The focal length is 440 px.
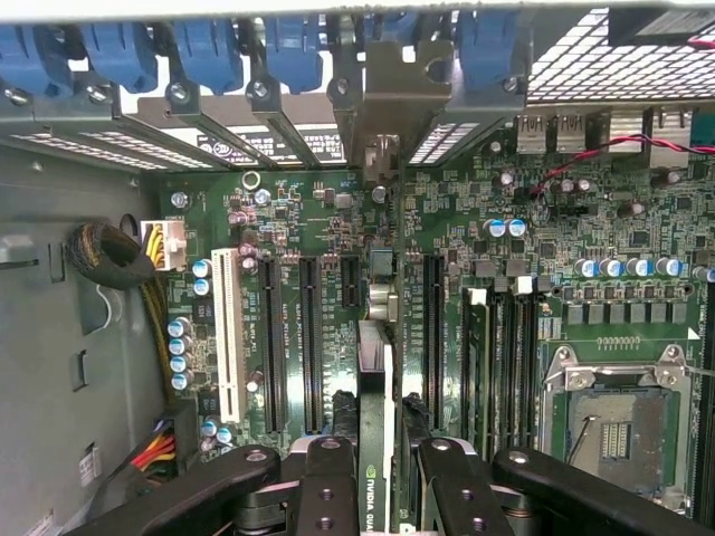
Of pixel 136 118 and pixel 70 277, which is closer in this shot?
pixel 136 118

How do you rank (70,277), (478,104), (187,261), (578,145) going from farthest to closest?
(187,261) > (578,145) > (70,277) > (478,104)

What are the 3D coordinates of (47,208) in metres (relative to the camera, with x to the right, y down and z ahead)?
(-0.108, -0.023, 0.152)

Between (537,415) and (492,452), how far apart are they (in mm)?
31

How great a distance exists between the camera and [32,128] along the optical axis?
0.386ft

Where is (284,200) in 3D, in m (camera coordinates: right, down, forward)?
(-0.036, -0.036, 0.218)

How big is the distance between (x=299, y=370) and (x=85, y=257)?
0.367 ft

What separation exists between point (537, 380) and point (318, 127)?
0.554ft

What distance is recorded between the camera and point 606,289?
21.9cm

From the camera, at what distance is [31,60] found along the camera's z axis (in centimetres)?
9.5

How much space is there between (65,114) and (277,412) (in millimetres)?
166

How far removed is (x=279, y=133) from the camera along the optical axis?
0.451 ft

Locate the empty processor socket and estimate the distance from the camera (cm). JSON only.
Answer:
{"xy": [619, 418], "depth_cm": 22.6}

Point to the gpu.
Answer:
[375,380]

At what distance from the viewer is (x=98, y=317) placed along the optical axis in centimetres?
17.9

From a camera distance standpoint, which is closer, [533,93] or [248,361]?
[533,93]

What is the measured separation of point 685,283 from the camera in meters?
0.219

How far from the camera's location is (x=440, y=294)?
0.715 ft

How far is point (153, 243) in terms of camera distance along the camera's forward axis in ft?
0.637
